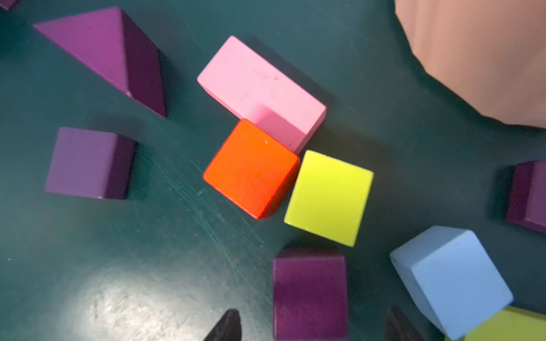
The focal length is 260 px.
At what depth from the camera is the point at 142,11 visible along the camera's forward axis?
164 mm

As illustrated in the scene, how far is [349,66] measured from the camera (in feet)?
0.460

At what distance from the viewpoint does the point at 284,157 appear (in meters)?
0.107

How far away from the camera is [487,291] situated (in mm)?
88

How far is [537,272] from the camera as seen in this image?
10.9 centimetres

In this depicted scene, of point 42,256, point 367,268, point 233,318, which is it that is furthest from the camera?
point 42,256

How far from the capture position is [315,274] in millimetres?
99

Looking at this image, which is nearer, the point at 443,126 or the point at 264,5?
the point at 443,126

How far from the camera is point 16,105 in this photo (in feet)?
0.544

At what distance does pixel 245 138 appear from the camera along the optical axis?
0.111m

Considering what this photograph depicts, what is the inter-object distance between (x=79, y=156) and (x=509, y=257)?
0.217 m

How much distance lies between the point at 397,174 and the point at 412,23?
71 mm

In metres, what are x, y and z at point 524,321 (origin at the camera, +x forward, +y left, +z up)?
(0.096, -0.110, -0.062)

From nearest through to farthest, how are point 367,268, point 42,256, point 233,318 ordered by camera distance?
point 233,318 < point 367,268 < point 42,256

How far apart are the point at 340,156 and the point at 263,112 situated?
45mm

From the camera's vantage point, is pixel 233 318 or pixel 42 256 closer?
pixel 233 318

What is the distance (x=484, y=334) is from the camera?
9.8 centimetres

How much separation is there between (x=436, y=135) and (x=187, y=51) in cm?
14.5

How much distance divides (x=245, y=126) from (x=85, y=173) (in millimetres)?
83

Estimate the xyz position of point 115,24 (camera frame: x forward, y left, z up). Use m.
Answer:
(0.129, 0.069, 0.061)

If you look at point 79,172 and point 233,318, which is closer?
point 233,318

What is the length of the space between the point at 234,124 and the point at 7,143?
125 mm

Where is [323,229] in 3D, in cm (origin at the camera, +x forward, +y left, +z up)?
(10.1, -2.1, -2.2)
